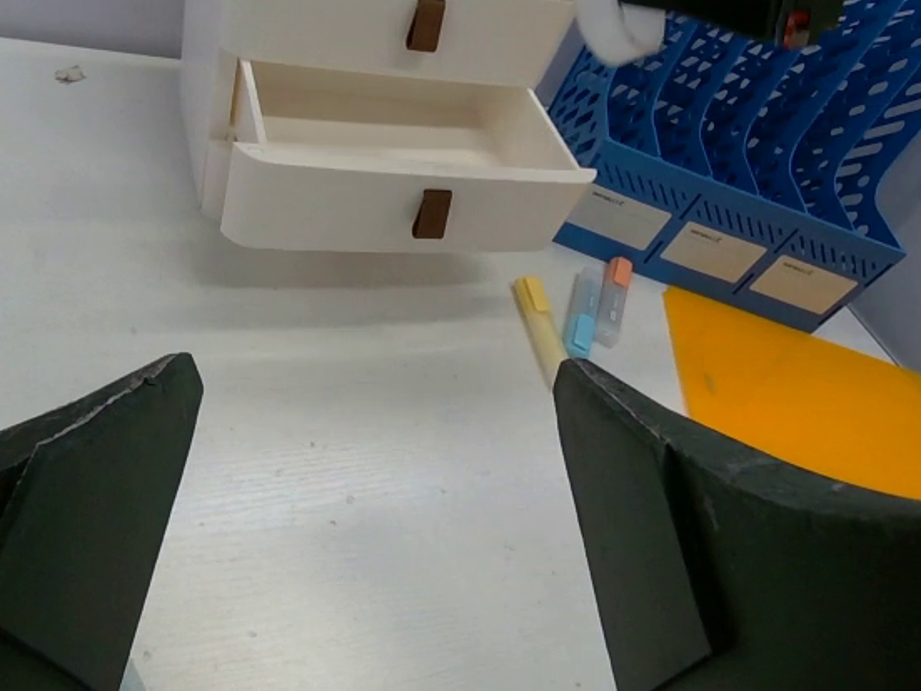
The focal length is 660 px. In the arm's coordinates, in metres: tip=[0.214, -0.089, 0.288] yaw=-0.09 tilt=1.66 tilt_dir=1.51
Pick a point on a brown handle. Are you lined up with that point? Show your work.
Brown handle: at (422, 39)
Going straight down, the gripper lands at: (222, 684)
Error right in the image ≈ 0.046 m
Error up in the image ≈ 0.362 m
Image right, in the arm's axes = (cos(yaw), sin(yaw)) = (cos(-0.09), sin(-0.09)) = (0.996, -0.090)
Image up, in the arm's axes = (-sin(yaw), cos(yaw)) = (0.090, 0.996)
Move = error right × image right + error up × image up = 0.046 × (0.996, -0.090) + 0.362 × (0.090, 0.996) = (0.078, 0.356) m
Target = tip + move = (0.214, -0.089) + (0.078, 0.356) = (0.292, 0.267) m
Distance to move = √(0.078² + 0.356²) = 0.364 m
Lined up (within 0.02 m)? 0.364 ≥ 0.02, so no
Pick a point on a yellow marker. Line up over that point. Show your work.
Yellow marker: at (534, 306)
Going straight down, the gripper lands at: (222, 684)
Error right in the image ≈ 0.210 m
Error up in the image ≈ 0.307 m
Image right, in the arm's axes = (cos(yaw), sin(yaw)) = (cos(-0.09), sin(-0.09)) = (0.996, -0.090)
Image up, in the arm's axes = (-sin(yaw), cos(yaw)) = (0.090, 0.996)
Move = error right × image right + error up × image up = 0.210 × (0.996, -0.090) + 0.307 × (0.090, 0.996) = (0.237, 0.287) m
Target = tip + move = (0.214, -0.089) + (0.237, 0.287) = (0.451, 0.198) m
Distance to move = √(0.237² + 0.287²) = 0.372 m
Lined up before moving (within 0.02 m)? 0.372 ≥ 0.02, so no
